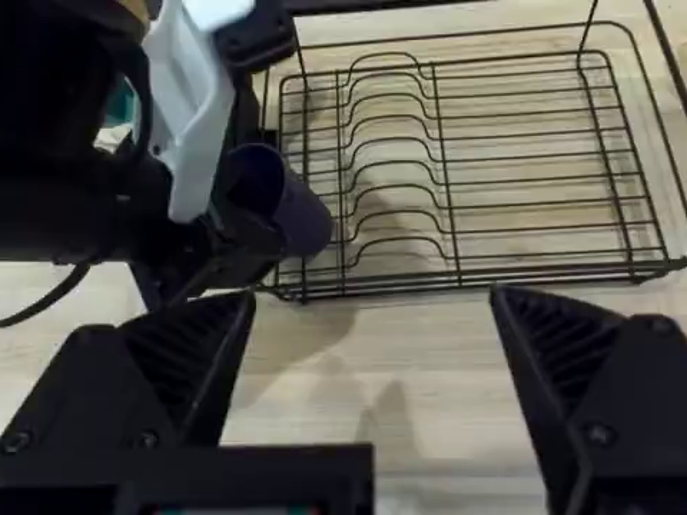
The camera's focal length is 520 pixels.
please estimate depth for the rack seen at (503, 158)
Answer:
54.3 cm
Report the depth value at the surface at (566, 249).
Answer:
49.6 cm
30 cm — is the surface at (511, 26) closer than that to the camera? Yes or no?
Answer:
no
